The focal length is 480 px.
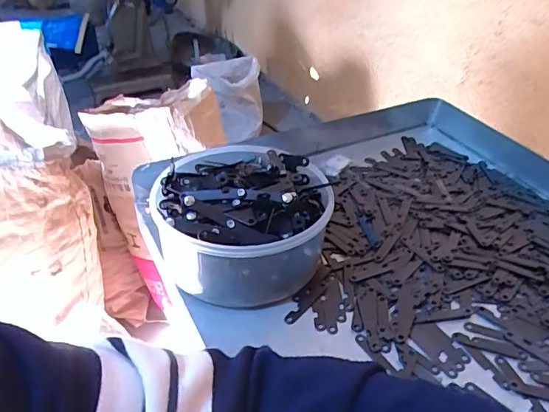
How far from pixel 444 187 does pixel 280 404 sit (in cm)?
37.2

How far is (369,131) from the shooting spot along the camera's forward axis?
2.015 ft

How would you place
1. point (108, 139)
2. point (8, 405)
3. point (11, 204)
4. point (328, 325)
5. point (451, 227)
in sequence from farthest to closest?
point (108, 139) → point (11, 204) → point (451, 227) → point (328, 325) → point (8, 405)

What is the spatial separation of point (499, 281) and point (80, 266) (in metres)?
1.00

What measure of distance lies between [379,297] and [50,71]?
1.47m

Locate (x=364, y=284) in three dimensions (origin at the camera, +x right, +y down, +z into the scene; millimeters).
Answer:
(76, 67, 407)

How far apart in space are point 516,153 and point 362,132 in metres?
0.19

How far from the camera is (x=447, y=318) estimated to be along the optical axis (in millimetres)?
380

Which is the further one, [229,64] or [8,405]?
[229,64]

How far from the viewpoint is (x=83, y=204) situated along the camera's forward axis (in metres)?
1.12

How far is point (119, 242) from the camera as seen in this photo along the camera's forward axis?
1.44 meters

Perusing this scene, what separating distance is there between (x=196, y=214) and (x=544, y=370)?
0.28 m

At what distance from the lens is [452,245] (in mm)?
443

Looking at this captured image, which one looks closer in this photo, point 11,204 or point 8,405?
point 8,405

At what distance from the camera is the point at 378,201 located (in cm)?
50.1

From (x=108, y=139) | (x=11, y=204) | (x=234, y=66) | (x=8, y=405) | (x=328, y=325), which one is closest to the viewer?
(x=8, y=405)

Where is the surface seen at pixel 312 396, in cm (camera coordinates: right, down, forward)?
(1.8, 9.0, 22.8)

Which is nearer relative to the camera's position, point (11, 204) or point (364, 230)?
point (364, 230)

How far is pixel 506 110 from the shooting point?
4.822 feet

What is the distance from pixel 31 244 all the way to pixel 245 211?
834 millimetres

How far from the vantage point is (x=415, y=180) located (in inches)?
21.29

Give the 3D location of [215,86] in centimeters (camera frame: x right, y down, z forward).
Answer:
(-29.1, -59.2, 238.7)

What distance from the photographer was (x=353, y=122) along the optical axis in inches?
23.31
